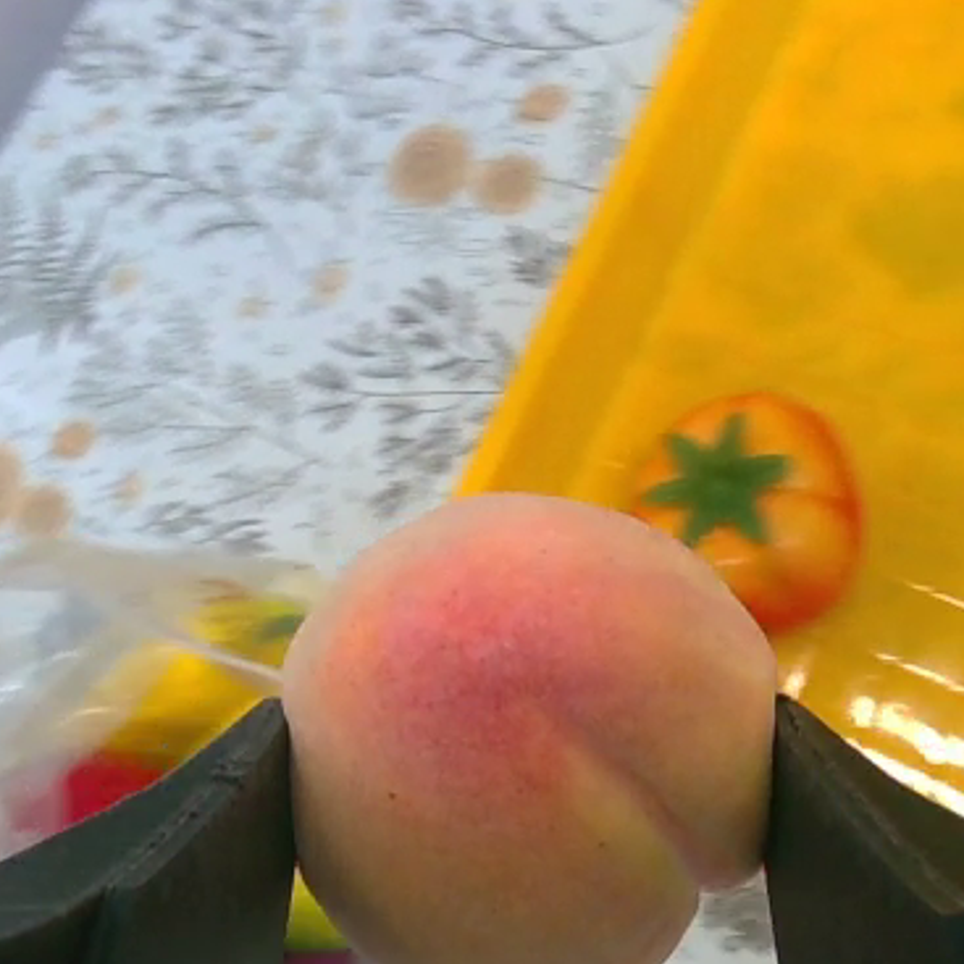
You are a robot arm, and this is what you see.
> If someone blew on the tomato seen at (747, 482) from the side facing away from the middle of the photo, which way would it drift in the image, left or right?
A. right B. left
B.
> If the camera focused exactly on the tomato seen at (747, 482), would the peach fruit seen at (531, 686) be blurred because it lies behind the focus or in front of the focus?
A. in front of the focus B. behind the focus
A.
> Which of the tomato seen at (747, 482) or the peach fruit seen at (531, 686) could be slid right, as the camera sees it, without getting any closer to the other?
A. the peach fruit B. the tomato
B.
